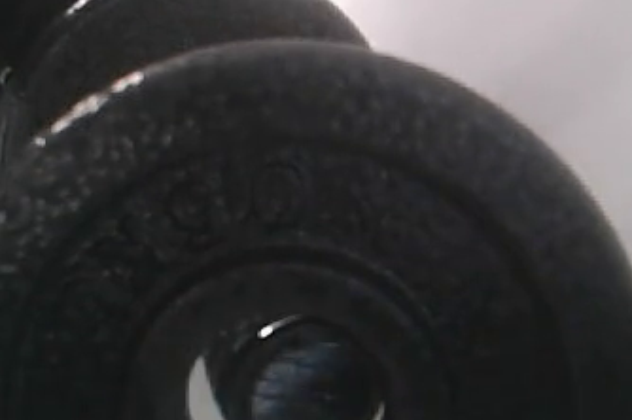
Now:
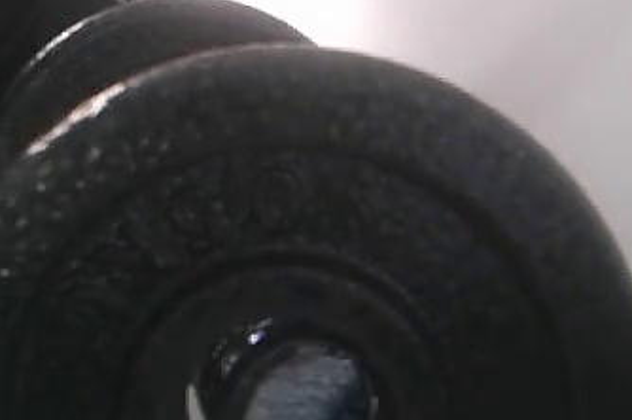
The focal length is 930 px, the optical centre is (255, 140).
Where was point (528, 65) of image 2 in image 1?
[546, 42]
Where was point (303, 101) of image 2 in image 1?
moved
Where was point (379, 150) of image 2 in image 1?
moved
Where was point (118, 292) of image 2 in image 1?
moved
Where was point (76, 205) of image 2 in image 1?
moved
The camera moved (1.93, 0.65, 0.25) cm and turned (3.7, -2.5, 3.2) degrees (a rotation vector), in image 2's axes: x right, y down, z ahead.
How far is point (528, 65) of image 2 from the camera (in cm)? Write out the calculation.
Same point in image 1: (546, 42)
Lens distortion: small
With the camera's turn undone = (546, 42) rotated by (-3.7, 2.5, -3.2) degrees = (585, 84)
Disparity in x = 585 − 528 = 57 px
Pixels from centre = 585 − 255 = 330 px
Depth = (focal length × move right − pixels from centre × move ahead) ÷ disparity = (930 × 1.93 − 330 × 0.25) ÷ 57 = (1794.9 − 82.5) ÷ 57 = 1712.4 ÷ 57 = 30.0 cm
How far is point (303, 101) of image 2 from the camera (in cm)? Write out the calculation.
Same point in image 1: it moved, so can't triangulate
Depth ≈ 9.4 cm
